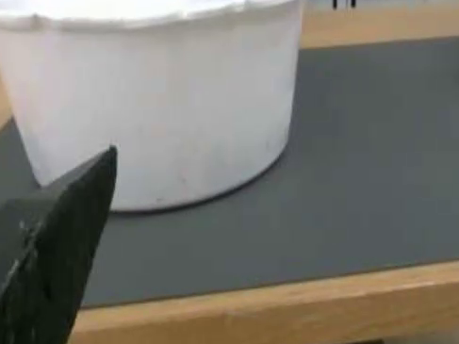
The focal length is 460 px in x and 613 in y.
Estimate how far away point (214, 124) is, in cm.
28.2
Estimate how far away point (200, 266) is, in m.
0.25
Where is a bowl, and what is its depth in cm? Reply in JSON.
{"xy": [148, 82], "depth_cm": 25.4}
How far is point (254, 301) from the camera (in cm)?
23.9
